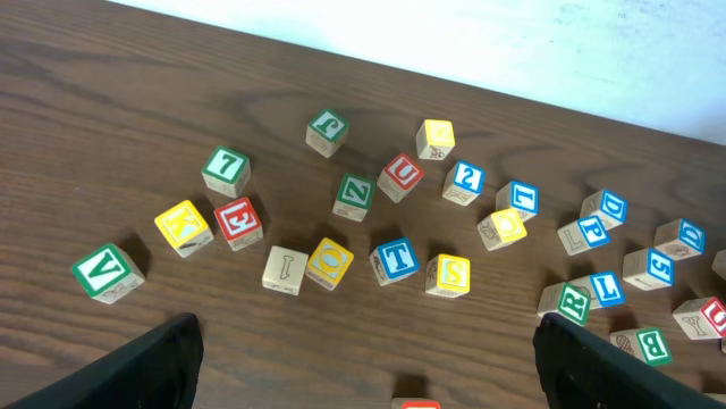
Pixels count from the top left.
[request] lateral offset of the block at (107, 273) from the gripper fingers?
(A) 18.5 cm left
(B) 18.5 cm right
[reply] A
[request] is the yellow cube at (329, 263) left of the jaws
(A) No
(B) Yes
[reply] B
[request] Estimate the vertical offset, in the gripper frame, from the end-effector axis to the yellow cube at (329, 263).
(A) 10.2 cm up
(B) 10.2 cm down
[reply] B
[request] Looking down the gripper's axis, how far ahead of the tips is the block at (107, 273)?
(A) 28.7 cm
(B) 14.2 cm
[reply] B
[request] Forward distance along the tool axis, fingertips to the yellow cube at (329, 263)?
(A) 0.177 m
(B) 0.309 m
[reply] A
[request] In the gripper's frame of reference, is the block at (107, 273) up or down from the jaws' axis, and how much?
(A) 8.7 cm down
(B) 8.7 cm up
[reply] A
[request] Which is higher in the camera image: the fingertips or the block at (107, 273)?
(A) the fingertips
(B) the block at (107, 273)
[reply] B
